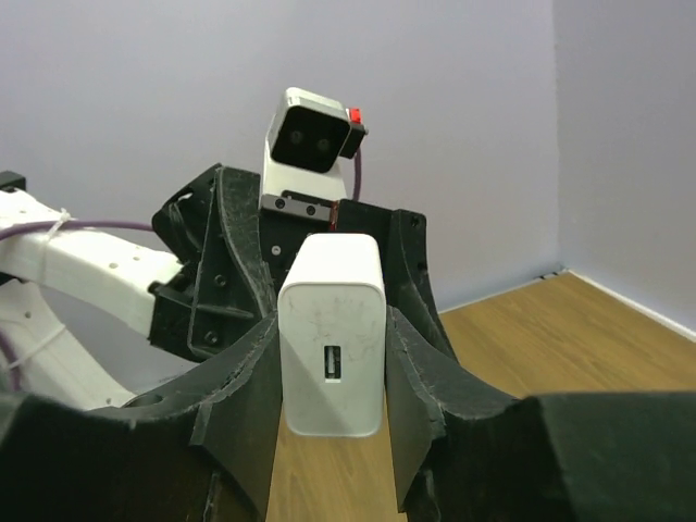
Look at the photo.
depth to point (349, 340) (mm):
125
3D dist point (284, 487) to point (455, 17) (mm):
740
point (199, 239)-point (383, 29) closer to camera:
point (199, 239)
distance camera to point (455, 17) (mm):
689
